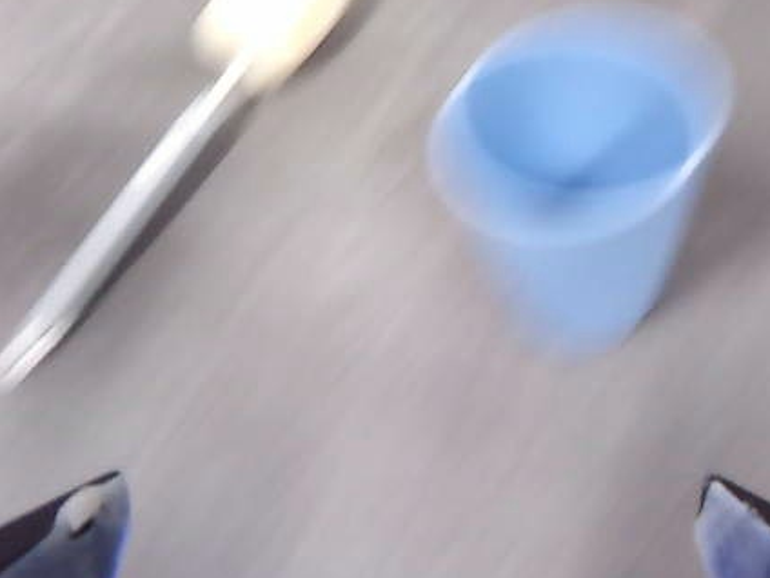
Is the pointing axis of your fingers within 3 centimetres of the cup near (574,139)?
No

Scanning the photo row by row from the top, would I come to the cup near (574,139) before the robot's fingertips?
Yes.

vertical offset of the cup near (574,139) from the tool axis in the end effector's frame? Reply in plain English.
In the tool frame, the vertical correction needed to align with the cup near (574,139) is 3.1 centimetres up.

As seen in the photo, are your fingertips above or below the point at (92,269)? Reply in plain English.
In the photo, the fingertips are below the point at (92,269).

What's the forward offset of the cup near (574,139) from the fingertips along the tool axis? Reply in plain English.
The forward offset of the cup near (574,139) from the gripper's fingertips along the tool axis is 19.2 centimetres.

